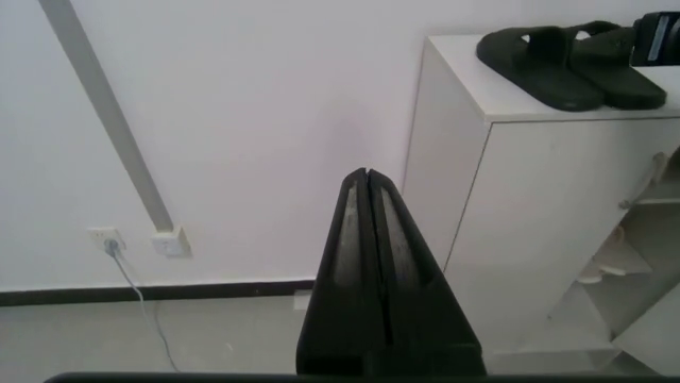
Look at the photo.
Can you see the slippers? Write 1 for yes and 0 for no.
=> 1
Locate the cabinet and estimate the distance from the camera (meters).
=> <510, 213>, 0.527 m
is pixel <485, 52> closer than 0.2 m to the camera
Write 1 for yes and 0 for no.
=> 0
